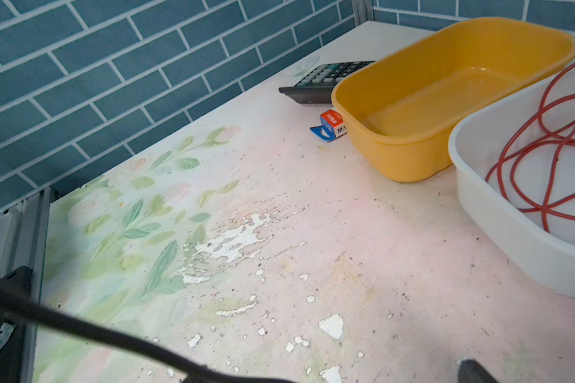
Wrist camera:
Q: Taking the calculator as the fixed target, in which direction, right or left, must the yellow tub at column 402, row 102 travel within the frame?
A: left
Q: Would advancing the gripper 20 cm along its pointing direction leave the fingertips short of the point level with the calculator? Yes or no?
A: yes
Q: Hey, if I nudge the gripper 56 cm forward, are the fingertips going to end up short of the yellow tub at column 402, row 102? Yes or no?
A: no
